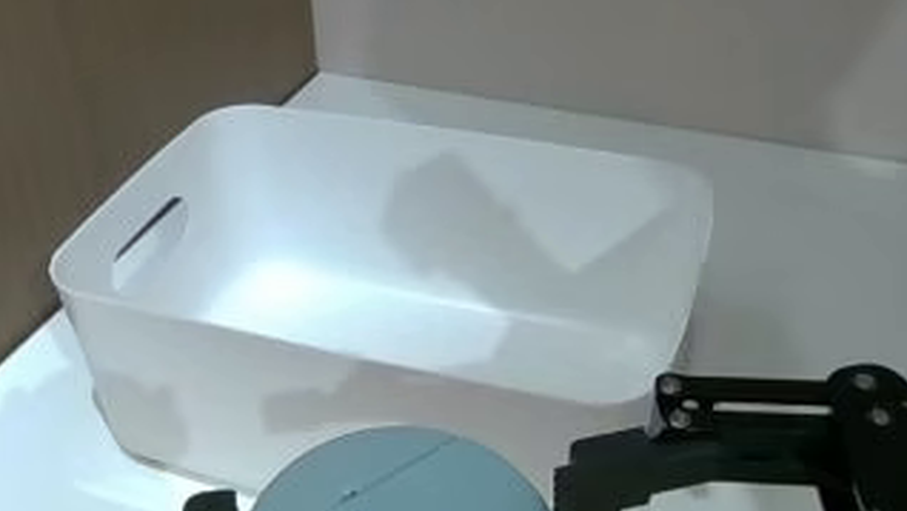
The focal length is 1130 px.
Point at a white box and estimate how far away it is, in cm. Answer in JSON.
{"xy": [300, 278], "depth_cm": 70.8}
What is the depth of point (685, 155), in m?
0.813
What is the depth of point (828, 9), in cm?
74.8
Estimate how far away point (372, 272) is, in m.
0.695
